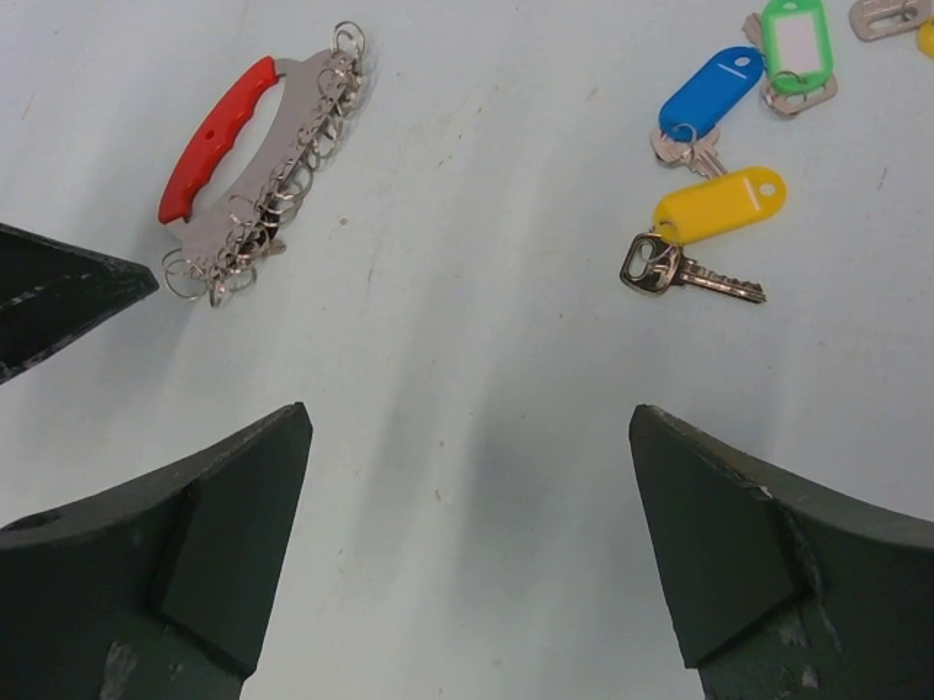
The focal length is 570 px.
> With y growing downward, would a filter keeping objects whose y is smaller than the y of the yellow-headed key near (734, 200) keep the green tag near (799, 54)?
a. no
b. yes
b. yes
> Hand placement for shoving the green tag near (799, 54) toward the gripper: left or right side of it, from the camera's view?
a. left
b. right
b. right
